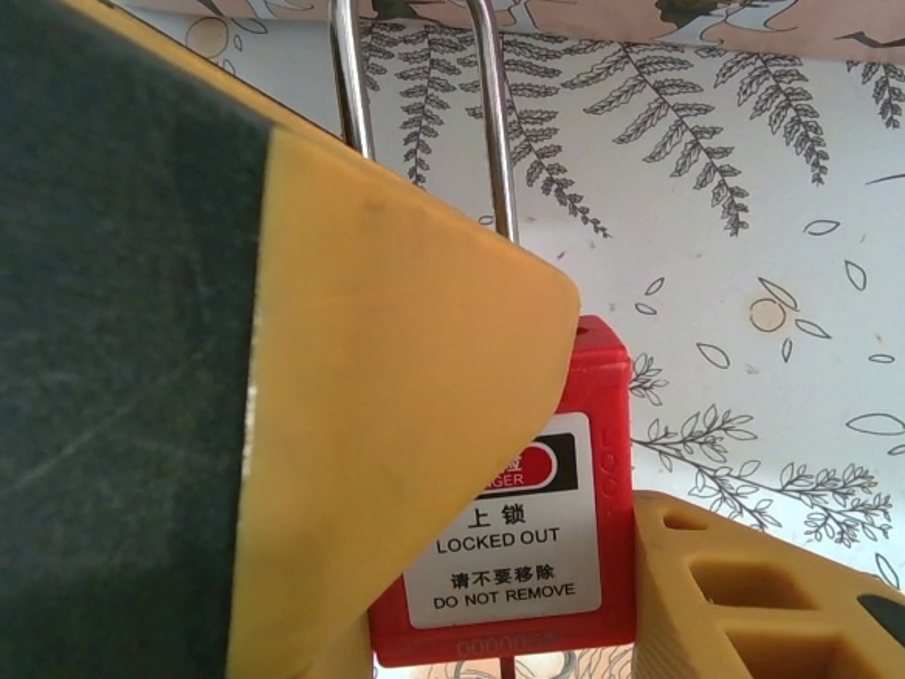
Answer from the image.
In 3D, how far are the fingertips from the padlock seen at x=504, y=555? about 2.0 centimeters
